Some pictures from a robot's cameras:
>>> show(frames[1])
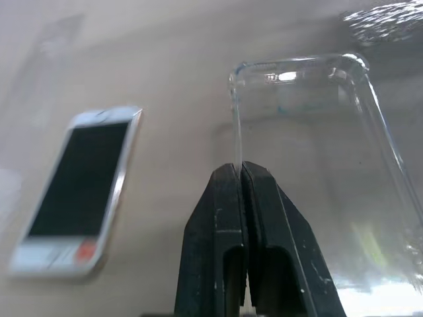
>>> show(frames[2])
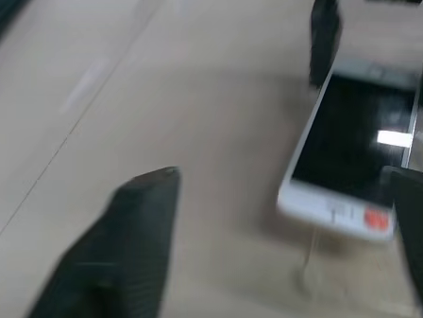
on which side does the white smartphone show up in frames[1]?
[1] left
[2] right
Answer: [1]
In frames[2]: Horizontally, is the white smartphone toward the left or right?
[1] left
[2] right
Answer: [2]
